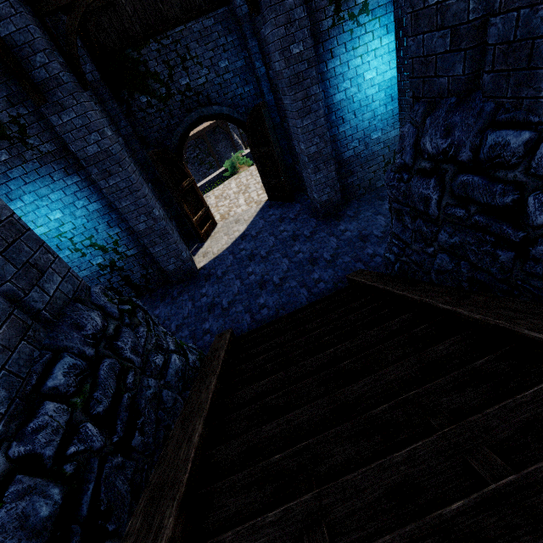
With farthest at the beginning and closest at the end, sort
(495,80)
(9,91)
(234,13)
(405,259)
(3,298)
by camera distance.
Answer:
1. (234,13)
2. (9,91)
3. (405,259)
4. (3,298)
5. (495,80)

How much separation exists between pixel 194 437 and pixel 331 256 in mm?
5629

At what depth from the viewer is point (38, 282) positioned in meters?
2.66

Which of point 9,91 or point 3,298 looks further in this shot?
point 9,91

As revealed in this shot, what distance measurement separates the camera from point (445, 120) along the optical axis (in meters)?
2.67

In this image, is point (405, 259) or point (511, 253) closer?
point (511, 253)

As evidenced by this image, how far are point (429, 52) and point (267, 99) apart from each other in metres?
7.61

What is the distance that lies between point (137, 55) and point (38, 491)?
10386mm

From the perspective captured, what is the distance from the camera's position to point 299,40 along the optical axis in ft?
20.4

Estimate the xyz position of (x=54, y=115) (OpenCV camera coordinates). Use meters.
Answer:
(-4.65, -3.34, 5.82)

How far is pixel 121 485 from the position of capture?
218 cm

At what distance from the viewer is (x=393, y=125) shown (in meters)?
8.10

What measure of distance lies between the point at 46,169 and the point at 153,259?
3299mm

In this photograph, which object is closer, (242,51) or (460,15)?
(460,15)

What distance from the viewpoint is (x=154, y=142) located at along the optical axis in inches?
368

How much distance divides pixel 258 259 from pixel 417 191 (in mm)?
5596

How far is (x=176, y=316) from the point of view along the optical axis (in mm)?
7504

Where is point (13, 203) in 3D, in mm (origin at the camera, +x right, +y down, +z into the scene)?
(-6361, -1687, 6707)

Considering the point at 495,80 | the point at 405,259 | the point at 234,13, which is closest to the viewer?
the point at 495,80

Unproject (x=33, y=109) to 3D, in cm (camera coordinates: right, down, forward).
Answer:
(-516, -353, 589)

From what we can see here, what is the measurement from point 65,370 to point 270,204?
31.8ft

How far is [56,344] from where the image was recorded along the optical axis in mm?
2463

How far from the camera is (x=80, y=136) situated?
611 centimetres
